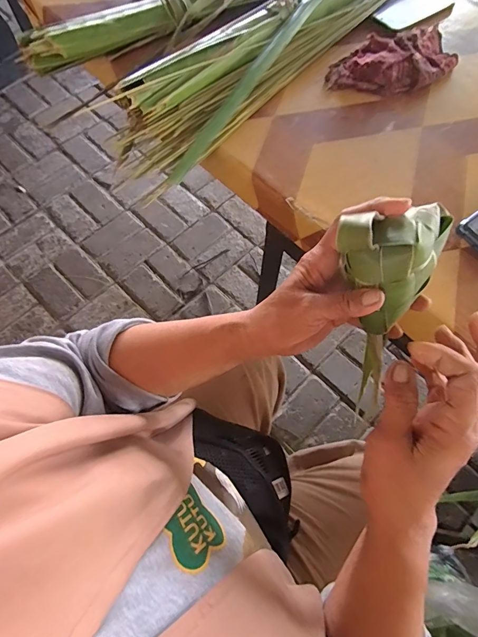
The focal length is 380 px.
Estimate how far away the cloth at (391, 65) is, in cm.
58.7
